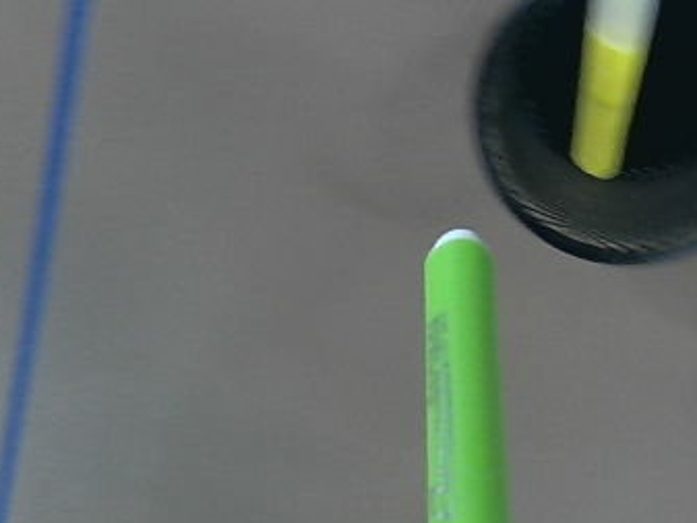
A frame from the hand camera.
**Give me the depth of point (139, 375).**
47.5 cm

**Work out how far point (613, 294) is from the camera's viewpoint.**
38.7 cm

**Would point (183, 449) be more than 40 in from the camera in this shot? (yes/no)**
no

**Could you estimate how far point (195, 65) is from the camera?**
41.8 cm

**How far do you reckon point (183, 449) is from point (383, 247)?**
15.6 cm

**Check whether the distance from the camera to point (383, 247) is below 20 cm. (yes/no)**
no

